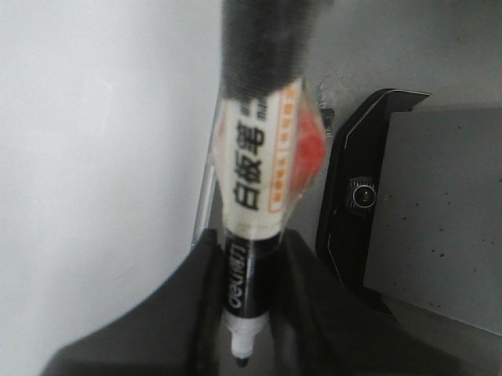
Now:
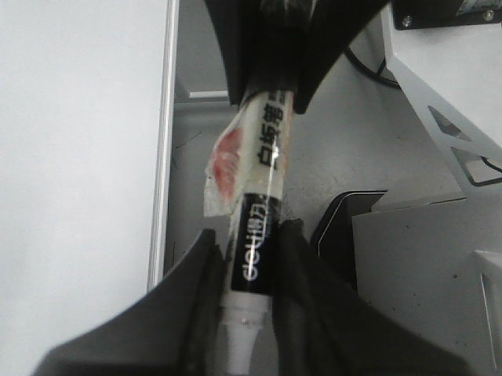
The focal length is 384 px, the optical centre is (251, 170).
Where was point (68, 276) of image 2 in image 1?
[140, 95]
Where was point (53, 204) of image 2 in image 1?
[130, 11]
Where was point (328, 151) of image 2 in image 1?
[377, 41]
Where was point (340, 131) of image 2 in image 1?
[396, 21]
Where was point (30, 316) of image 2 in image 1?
[104, 126]
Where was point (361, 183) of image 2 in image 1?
[403, 82]
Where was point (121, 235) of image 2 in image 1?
[190, 67]
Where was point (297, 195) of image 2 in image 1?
[334, 84]
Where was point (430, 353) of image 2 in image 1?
on the gripper
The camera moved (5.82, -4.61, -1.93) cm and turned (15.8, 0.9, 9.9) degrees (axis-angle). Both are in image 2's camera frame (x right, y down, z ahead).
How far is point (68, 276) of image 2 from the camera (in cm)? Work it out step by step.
Same point in image 1: (140, 95)
Lens distortion: small
Corrected for the turn = (140, 95) rotated by (-15.8, -0.9, -9.9) degrees = (132, 222)
Parallax in x = 132 - 68 = 64 px
Pixels from centre = 132 - 251 = -119 px
Depth = (focal length * move right - pixels from centre * move ahead) / parallax = (384 * 5.82 - (-119) * (-1.93)) / 64 = (2234.88 - 229.67) / 64 = 2005.21 / 64 = 31.3 cm
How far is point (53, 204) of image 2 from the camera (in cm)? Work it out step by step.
Same point in image 1: (130, 11)
Lens distortion: small
Corrected for the turn = (130, 11) rotated by (-15.8, -0.9, -9.9) degrees = (116, 146)
Parallax in x = 116 - 53 = 63 px
Pixels from centre = 116 - 251 = -135 px
Depth = (focal length * move right - pixels from centre * move ahead) / parallax = (384 * 5.82 - (-135) * (-1.93)) / 63 = (2234.88 - 260.55) / 63 = 1974.33 / 63 = 31.3 cm
